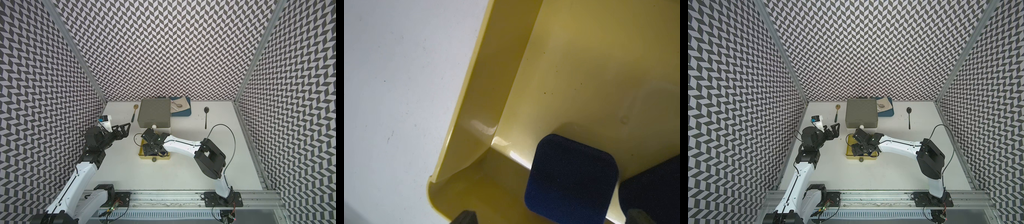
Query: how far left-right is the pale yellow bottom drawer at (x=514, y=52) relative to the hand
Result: 0.025 meters to the left
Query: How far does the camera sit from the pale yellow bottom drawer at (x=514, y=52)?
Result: approximately 0.143 meters
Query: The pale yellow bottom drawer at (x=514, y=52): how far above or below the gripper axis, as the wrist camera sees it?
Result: 0.062 meters up
